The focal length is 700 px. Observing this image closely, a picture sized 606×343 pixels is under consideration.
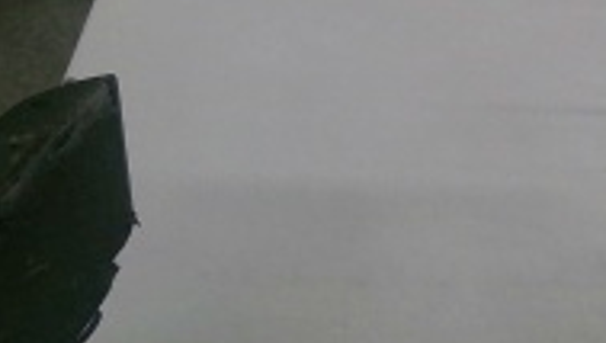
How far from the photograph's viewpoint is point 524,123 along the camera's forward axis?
0.667 feet

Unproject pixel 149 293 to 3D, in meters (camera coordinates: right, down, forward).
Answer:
(-0.035, 0.028, 0.168)

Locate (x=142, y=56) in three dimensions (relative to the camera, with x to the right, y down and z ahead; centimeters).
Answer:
(-5.0, -3.6, 22.0)

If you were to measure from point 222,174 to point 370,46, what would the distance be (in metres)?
0.070

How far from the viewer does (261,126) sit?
20.2cm

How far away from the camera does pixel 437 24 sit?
23.4 centimetres

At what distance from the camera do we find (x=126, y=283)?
169 mm

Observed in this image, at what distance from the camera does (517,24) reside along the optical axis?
235 millimetres

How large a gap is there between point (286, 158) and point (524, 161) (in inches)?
2.64

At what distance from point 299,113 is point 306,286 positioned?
5.7cm

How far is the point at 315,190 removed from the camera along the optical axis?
18.7 centimetres

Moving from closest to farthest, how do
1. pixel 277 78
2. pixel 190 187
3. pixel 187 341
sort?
1. pixel 187 341
2. pixel 190 187
3. pixel 277 78

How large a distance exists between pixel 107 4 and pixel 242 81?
6.1 centimetres

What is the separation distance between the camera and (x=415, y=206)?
184 millimetres

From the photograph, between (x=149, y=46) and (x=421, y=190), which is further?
(x=149, y=46)

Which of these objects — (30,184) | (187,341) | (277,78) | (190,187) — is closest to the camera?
(30,184)

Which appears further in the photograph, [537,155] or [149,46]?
[149,46]

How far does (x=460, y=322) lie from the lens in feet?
0.534

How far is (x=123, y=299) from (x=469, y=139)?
102 mm

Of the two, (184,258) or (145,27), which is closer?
(184,258)

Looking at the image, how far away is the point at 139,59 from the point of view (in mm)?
219

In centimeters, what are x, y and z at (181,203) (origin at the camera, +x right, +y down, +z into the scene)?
(-3.1, 0.8, 18.4)

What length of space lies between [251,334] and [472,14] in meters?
0.139
